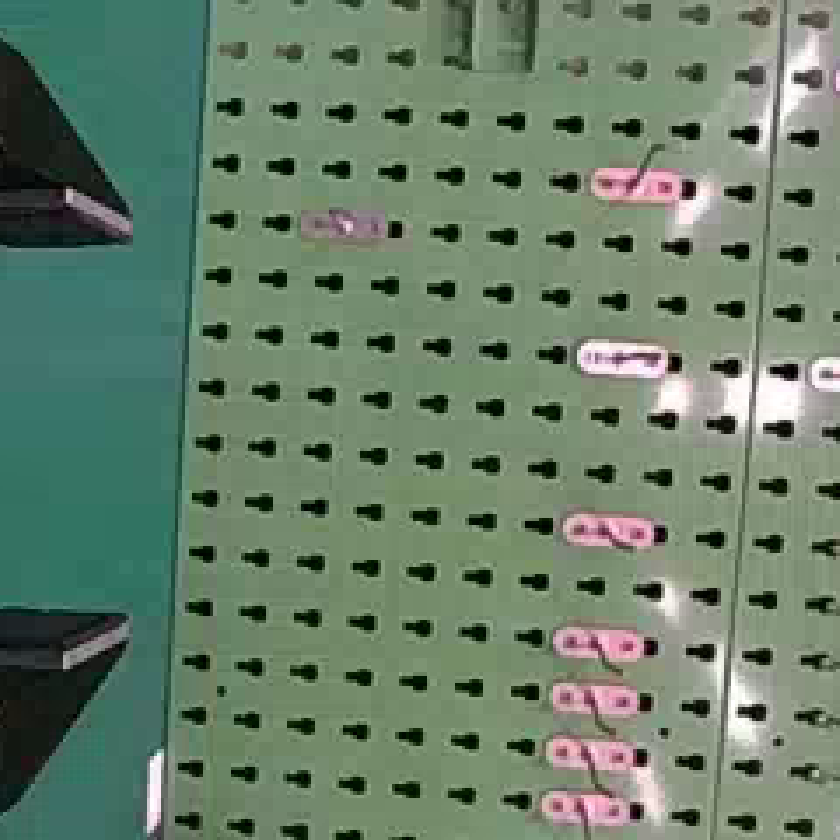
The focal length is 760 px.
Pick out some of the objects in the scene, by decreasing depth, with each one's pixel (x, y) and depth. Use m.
- pink pegboard hook: [565, 750], 0.661 m
- pink pegboard hook: [579, 530], 0.658 m
- pink pegboard hook: [568, 698], 0.658 m
- pink pegboard hook: [568, 642], 0.656 m
- pink pegboard hook: [348, 225], 0.653 m
- pink pegboard hook: [603, 358], 0.643 m
- pink pegboard hook: [610, 183], 0.635 m

